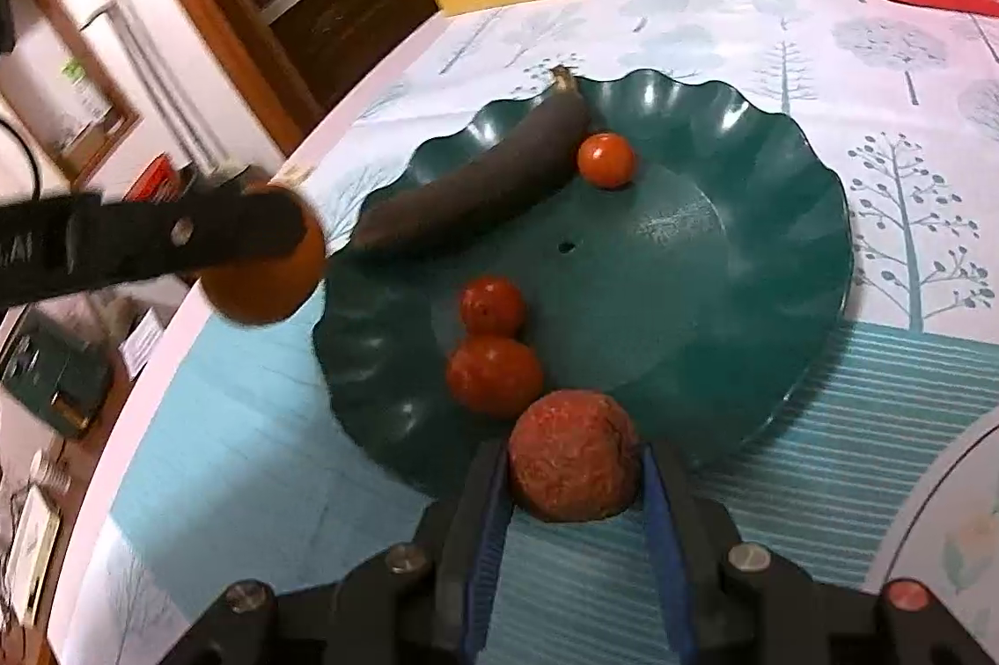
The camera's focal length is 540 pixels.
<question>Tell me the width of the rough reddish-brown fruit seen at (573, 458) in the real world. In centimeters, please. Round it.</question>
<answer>Approx. 3 centimeters.</answer>
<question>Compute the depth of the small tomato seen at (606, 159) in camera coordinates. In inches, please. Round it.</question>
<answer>Approx. 10 inches.</answer>
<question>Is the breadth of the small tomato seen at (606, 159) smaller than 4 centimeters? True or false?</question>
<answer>True.</answer>
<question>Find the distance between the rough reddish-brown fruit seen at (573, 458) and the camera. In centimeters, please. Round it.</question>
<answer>Approx. 10 centimeters.</answer>
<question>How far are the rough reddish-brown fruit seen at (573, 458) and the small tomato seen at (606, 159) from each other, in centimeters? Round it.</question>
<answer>Approx. 18 centimeters.</answer>
